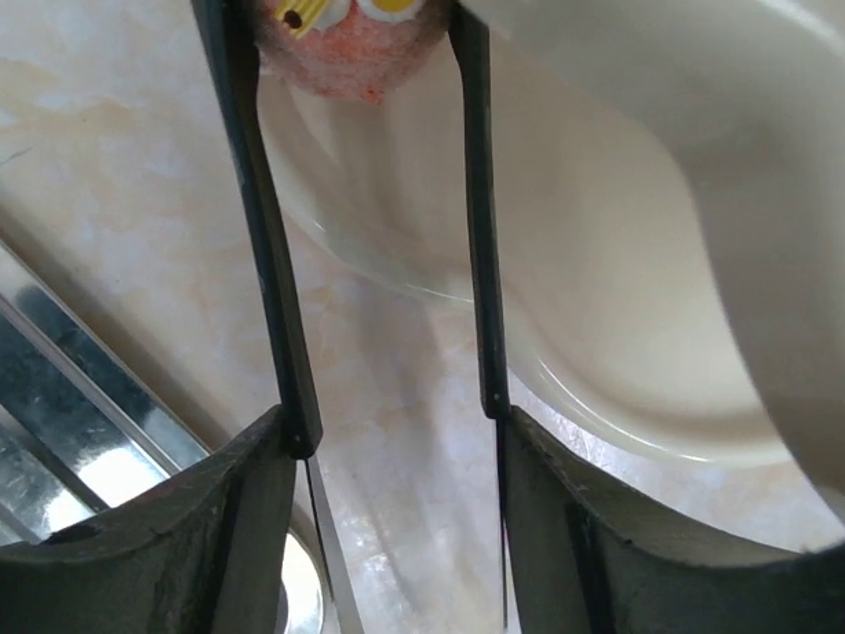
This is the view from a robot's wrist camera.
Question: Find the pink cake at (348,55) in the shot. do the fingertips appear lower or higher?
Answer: lower

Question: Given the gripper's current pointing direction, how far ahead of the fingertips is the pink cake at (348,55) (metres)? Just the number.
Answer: 0.053

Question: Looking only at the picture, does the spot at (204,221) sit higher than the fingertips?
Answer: yes

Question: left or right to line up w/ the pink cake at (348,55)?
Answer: left

